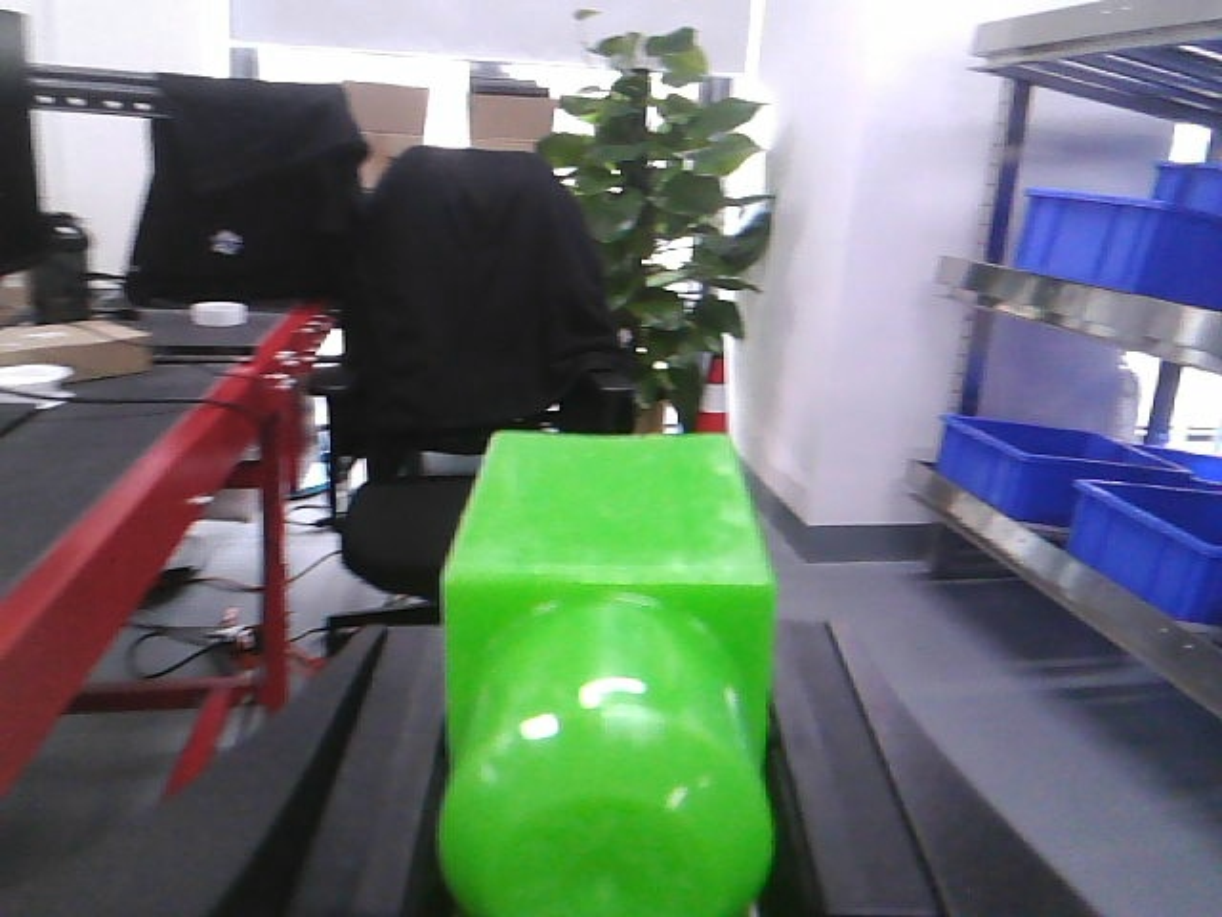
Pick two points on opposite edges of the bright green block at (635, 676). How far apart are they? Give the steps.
Actual size ≈ 3.0 cm
Endpoints: (447, 674), (768, 678)
Size in pixels = √((768 - 447)² + (678 - 674)²) = 321 px
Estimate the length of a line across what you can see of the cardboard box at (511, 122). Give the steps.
Actual size ≈ 23.2 cm
Endpoints: (471, 120), (551, 125)
Size in pixels = √((551 - 471)² + (125 - 120)²) = 80 px
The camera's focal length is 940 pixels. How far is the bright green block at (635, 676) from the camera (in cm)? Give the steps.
Depth = focal length × actual size / size in pixels = 940 × 3.0 / 321 = 8.8 cm
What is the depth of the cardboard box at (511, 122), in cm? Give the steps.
Depth = focal length × actual size / size in pixels = 940 × 23.2 / 80 = 272.6 cm
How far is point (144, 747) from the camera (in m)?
1.729
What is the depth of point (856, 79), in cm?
236.0
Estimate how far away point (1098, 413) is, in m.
2.660
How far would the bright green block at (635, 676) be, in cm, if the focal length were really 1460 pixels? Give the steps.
Depth = focal length × actual size / size in pixels = 1460 × 3.0 / 321 = 13.6 cm
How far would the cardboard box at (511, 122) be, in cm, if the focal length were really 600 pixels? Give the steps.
Depth = focal length × actual size / size in pixels = 600 × 23.2 / 80 = 174.0 cm
